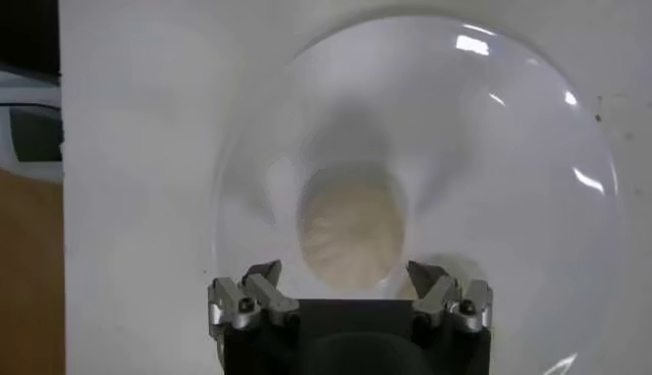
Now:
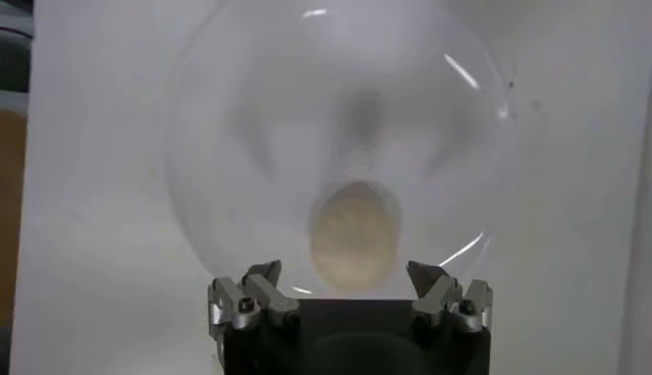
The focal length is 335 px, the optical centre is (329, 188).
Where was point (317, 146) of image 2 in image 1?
[387, 224]
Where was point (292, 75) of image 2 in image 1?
[351, 147]
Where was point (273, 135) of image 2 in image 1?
[336, 217]
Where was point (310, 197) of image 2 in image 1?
[385, 284]
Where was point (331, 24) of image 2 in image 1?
[390, 83]
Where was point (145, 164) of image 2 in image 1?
[193, 266]
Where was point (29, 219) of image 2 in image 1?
[71, 342]
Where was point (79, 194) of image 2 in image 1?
[124, 307]
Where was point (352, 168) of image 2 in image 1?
[431, 244]
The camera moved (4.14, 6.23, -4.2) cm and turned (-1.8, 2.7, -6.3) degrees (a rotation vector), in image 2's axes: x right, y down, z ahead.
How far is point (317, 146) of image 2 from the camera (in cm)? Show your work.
Match in image 1: (387, 224)
Lens distortion: small
Corrected for the turn = (387, 224) rotated by (1.8, -2.7, 6.3) degrees = (367, 218)
Disparity in y = 218 - 146 = 72 px
Pixels from centre = 218 - 188 = 30 px
Depth = (focal length * move down - pixels from centre * move ahead) / disparity = (335 * 6.23 - 30 * (-4.2)) / 72 = (2087.05 - (-126)) / 72 = 2213.05 / 72 = 30.7 cm
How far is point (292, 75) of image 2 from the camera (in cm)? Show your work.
Match in image 1: (351, 147)
Lens distortion: small
Corrected for the turn = (351, 147) rotated by (1.8, -2.7, 6.3) degrees = (340, 138)
Disparity in y = 138 - 75 = 63 px
Pixels from centre = 138 - 188 = -50 px
Depth = (focal length * move down - pixels from centre * move ahead) / disparity = (335 * 6.23 - (-50) * (-4.2)) / 63 = (2087.05 - 210) / 63 = 1877.05 / 63 = 29.8 cm
